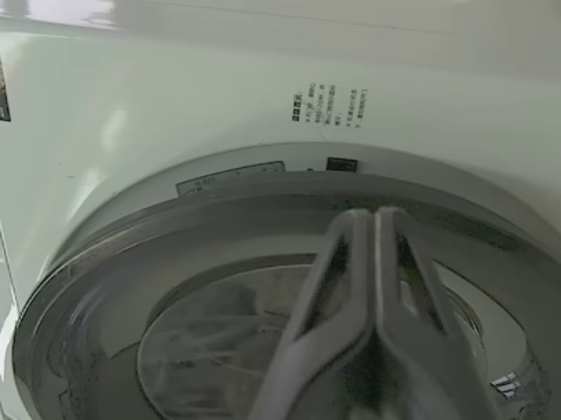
How much deeper does the spot at (33, 372) sit in the image than the spot at (218, 254)?
0.088 metres
Could you estimate how far the spot at (70, 54) is from the camera?
0.412 metres
How far from the camera would you say the spot at (51, 194) is?
0.485 metres
Which of the spot at (141, 368) and the spot at (51, 59) is the camera farther from?
the spot at (141, 368)
Camera distance of the spot at (88, 95)?
0.430 metres
